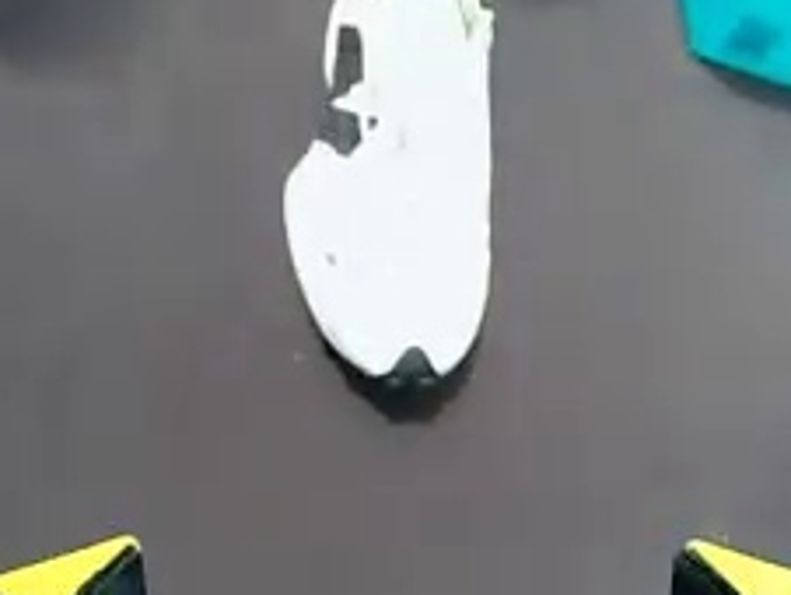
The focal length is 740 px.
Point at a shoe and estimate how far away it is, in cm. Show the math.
Location: (390, 180)
Opposite edges: (321, 133), (489, 138)
Size in pixels = √((489 − 321)² + (138 − 133)²) = 168 px
Physical size ≈ 8.8 cm
Distance from the camera = focal length × physical size / size in pixels = 740 × 8.8 / 168 = 38.8 cm
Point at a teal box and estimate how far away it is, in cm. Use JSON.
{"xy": [778, 12], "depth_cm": 49.2}
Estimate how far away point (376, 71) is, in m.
0.365
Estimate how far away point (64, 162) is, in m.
0.412
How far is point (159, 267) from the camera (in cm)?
39.8
